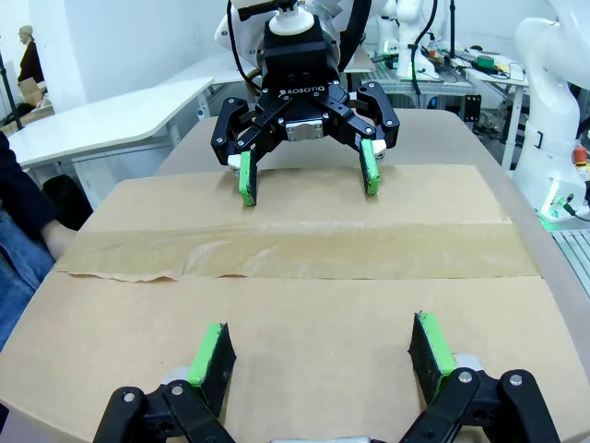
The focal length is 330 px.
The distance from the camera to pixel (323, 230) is 22.1 centimetres.
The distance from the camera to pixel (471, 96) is 135.1 centimetres.
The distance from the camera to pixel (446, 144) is 54.1 centimetres.
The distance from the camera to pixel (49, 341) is 15.9 centimetres.
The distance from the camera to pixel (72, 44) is 117.8 centimetres.
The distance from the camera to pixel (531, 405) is 7.3 centimetres.
